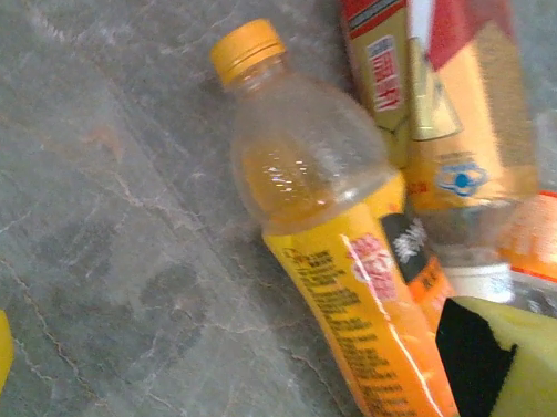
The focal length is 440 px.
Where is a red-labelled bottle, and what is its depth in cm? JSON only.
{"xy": [439, 38], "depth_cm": 18.5}
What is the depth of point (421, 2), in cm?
18.9
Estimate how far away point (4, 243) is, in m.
0.175
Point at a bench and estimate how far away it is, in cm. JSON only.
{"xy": [34, 115], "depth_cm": 18.8}
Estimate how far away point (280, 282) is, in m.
0.207
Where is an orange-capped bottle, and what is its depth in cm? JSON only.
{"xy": [333, 215], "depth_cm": 15.7}
